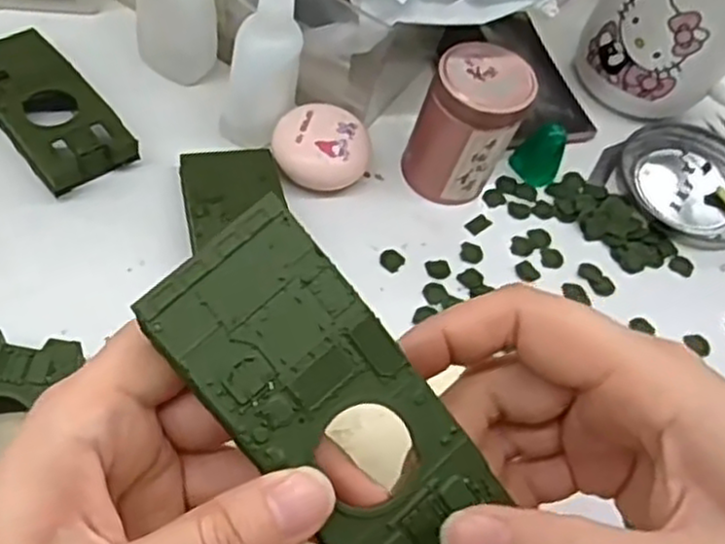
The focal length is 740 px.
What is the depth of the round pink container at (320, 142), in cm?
36.7
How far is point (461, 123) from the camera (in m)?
0.335
